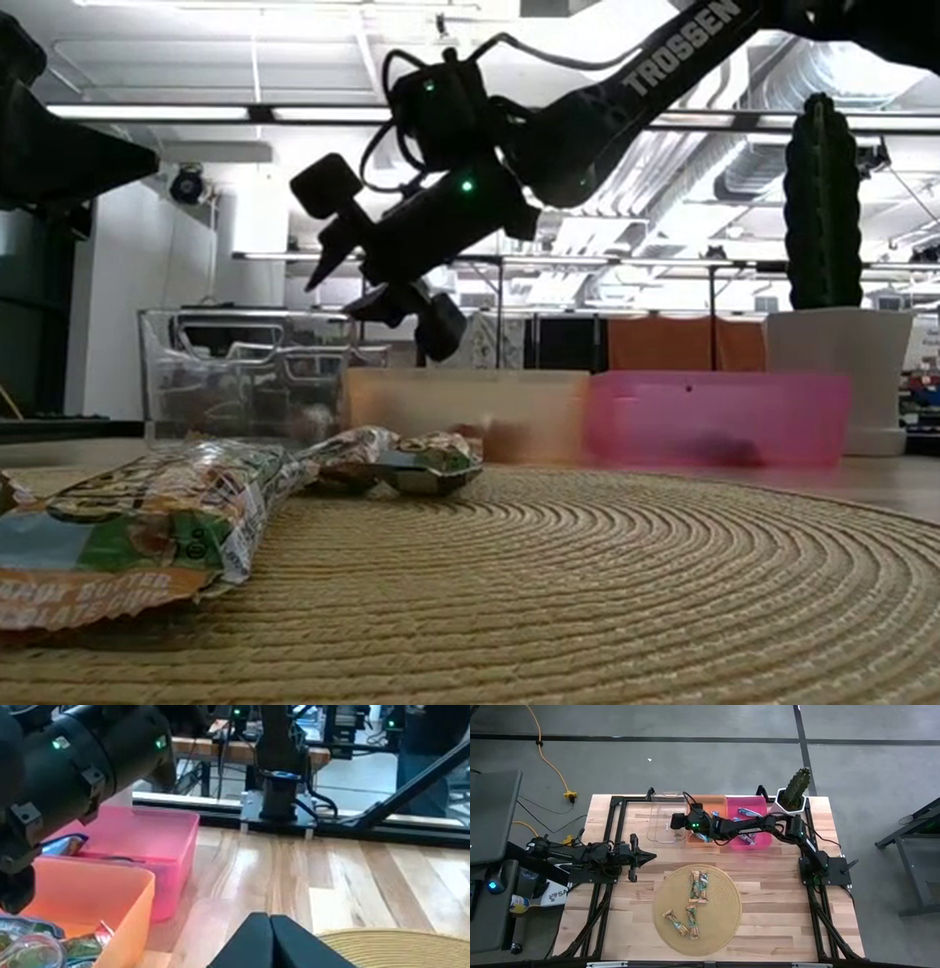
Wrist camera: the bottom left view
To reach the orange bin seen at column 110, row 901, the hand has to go left.
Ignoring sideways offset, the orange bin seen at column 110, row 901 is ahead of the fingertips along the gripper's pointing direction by 298 millimetres.
